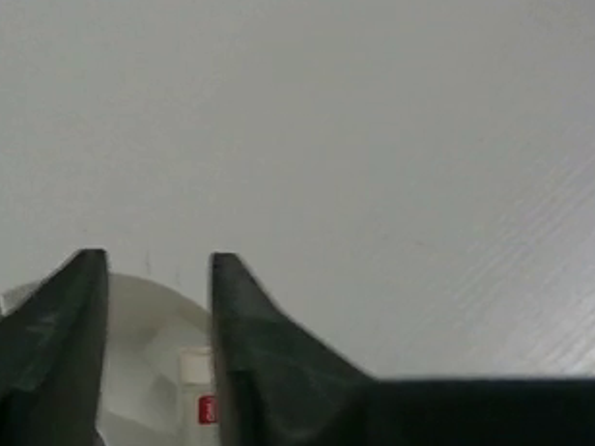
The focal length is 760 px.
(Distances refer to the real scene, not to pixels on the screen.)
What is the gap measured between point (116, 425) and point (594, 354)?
0.580 ft

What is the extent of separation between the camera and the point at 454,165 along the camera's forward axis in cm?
32.9

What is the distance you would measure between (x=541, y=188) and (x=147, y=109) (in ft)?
0.607

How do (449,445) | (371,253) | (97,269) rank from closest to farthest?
(449,445), (97,269), (371,253)

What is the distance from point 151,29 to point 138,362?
21.4 cm

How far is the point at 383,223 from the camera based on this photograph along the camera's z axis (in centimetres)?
32.5

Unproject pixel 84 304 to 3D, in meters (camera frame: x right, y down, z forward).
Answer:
(-0.033, 0.013, 0.115)

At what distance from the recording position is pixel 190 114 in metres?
0.365

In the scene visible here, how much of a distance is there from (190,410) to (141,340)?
0.046 m

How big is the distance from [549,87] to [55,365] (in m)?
0.288

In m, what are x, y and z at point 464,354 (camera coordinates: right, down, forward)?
(0.062, 0.049, 0.299)

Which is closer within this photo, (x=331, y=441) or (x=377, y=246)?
(x=331, y=441)

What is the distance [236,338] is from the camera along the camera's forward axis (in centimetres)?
9.8

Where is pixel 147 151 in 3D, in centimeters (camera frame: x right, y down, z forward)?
(-7.3, -3.5, 36.2)

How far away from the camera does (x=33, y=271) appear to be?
0.349 m

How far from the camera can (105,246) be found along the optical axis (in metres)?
0.347

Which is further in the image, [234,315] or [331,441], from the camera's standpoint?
[234,315]

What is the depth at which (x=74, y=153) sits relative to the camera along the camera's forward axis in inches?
14.59

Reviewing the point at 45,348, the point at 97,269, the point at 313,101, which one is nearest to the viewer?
the point at 45,348

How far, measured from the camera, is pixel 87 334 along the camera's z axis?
0.119m

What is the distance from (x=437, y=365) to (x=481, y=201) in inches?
2.75

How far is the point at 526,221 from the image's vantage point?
1.030ft

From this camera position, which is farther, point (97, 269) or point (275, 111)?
point (275, 111)
